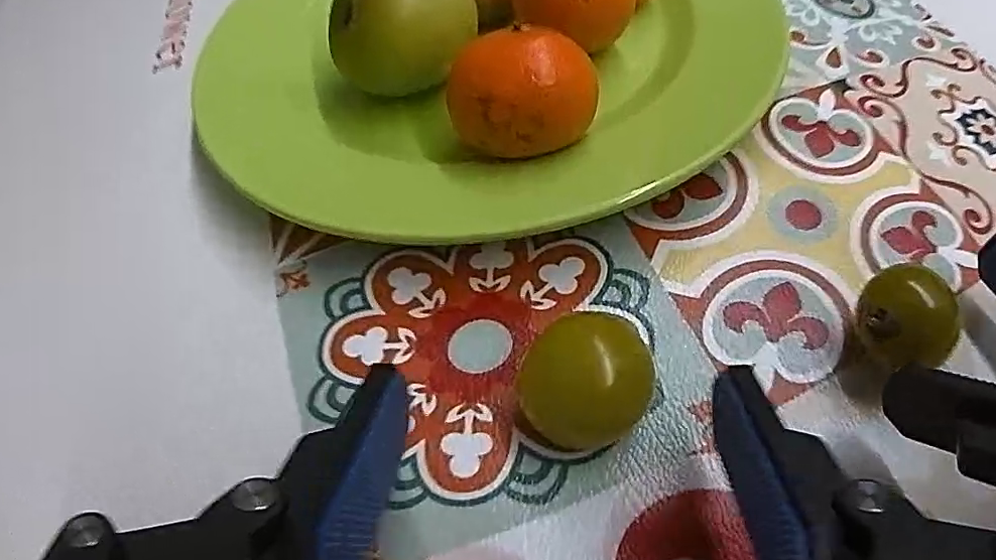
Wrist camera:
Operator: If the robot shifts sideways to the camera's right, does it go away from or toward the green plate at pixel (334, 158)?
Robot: away from
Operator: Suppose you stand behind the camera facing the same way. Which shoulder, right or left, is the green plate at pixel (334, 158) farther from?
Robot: right
